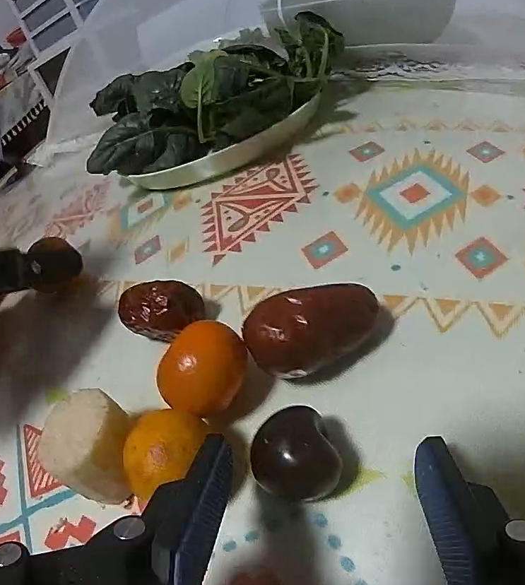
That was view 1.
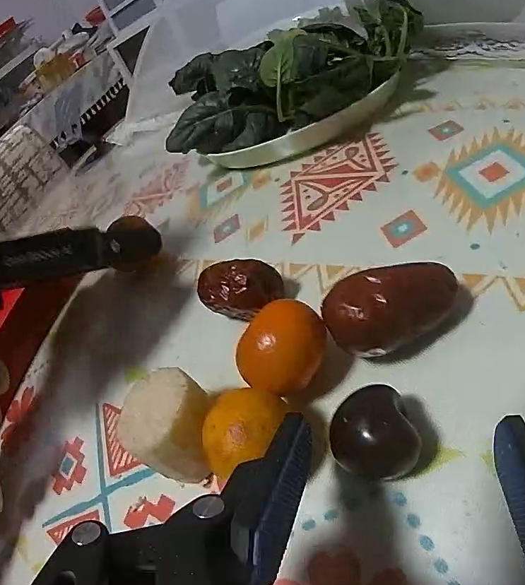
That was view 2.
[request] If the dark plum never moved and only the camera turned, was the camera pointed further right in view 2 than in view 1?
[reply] no
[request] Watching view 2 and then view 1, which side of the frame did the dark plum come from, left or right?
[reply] right
